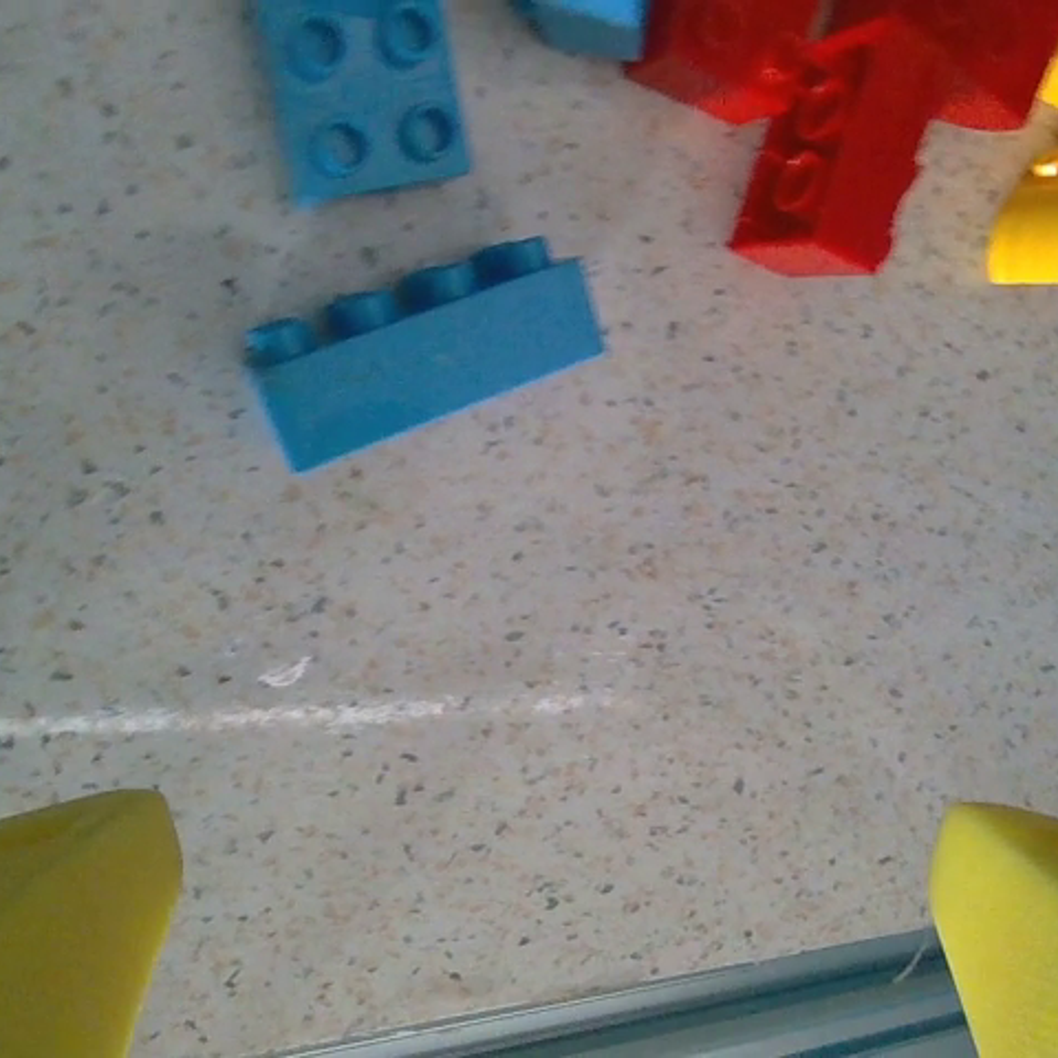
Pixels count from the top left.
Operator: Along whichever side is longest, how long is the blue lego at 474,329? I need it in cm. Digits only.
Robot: 6
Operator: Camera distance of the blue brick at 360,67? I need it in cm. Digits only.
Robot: 15
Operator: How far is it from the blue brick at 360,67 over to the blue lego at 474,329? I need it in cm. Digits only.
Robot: 5
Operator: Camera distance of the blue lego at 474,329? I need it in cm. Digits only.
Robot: 15
